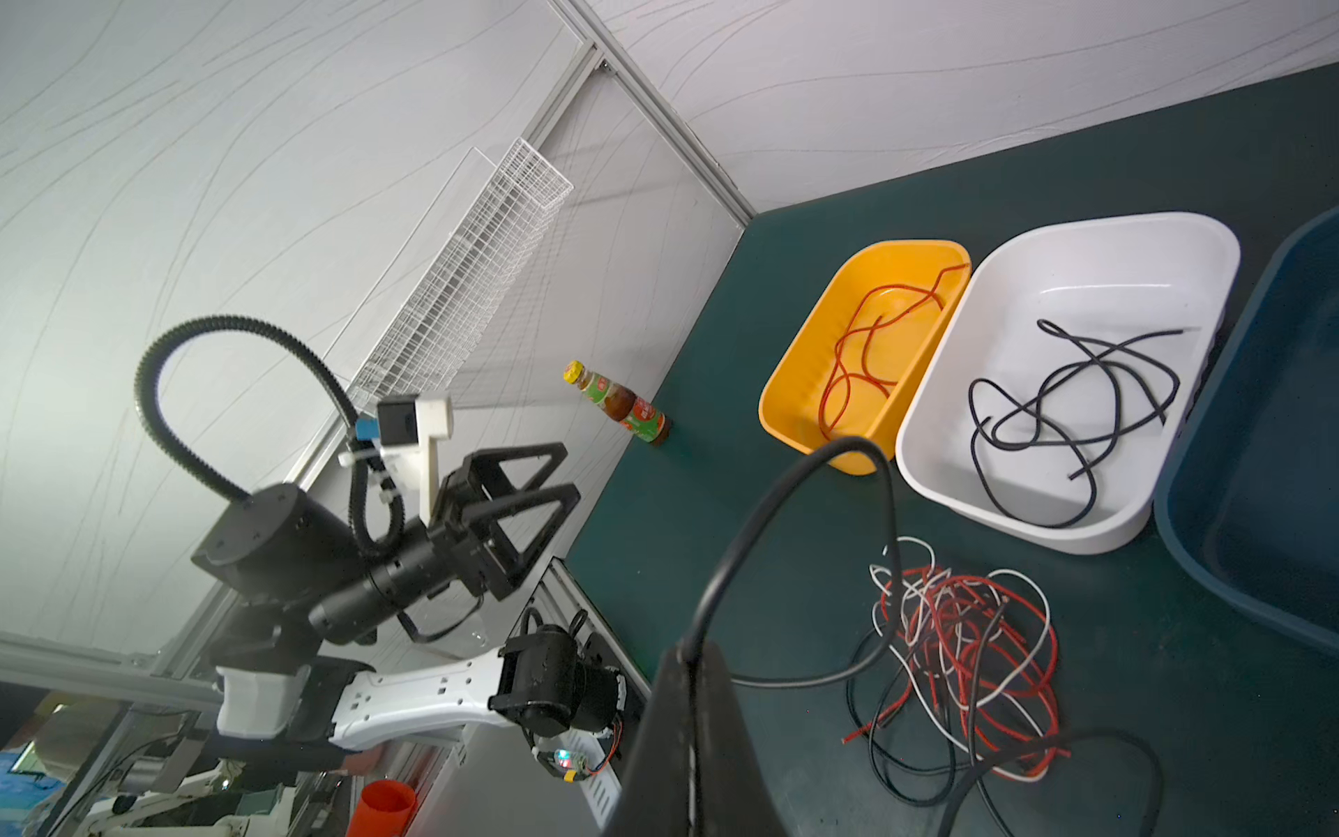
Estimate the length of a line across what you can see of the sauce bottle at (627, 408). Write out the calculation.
Actual size ≈ 19.4 cm
Edge pixels: (568, 365), (667, 437)
Size in pixels = √((667 − 568)² + (437 − 365)²) = 122 px
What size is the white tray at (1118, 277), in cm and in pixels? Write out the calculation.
Actual size ≈ 24.8 cm
Edge pixels: (1002, 530), (1121, 217)
Size in pixels = √((1121 − 1002)² + (530 − 217)²) = 335 px
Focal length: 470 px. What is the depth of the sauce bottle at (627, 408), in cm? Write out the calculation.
Distance = focal length × actual size / size in pixels = 470 × 19.4 / 122 = 74.7 cm
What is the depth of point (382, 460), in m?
0.347
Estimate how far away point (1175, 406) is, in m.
0.280
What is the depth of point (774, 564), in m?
0.509
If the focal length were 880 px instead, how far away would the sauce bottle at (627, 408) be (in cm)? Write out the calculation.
Distance = focal length × actual size / size in pixels = 880 × 19.4 / 122 = 139.9 cm
